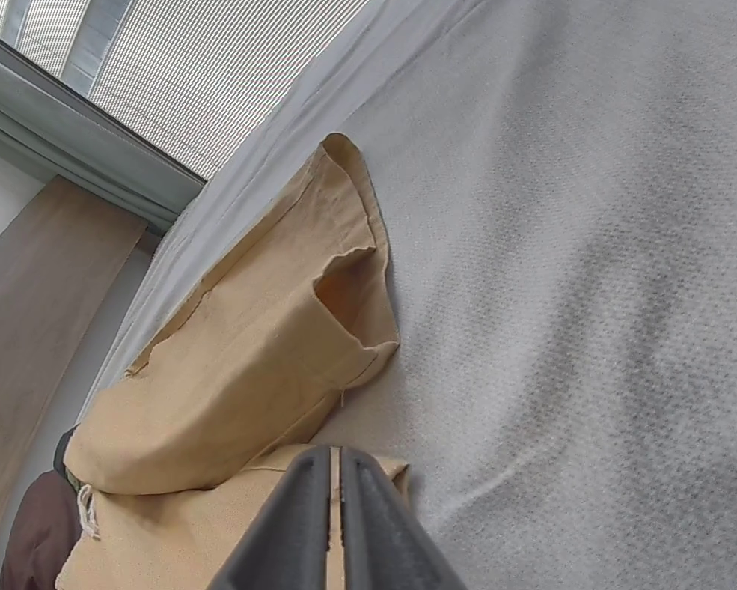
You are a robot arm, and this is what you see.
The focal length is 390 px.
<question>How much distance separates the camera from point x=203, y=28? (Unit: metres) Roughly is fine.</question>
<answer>Its depth is about 0.92 metres.</answer>
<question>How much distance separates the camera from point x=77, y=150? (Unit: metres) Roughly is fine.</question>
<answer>Its depth is about 0.99 metres.</answer>
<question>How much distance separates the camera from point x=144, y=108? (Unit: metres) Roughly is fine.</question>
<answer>Its depth is about 1.10 metres.</answer>
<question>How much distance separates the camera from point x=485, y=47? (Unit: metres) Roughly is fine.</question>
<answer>Its depth is about 0.20 metres.</answer>
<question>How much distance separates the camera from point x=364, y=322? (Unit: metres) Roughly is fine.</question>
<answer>Its depth is about 0.16 metres.</answer>
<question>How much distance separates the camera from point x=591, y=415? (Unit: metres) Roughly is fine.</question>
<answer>Its depth is about 0.08 metres.</answer>
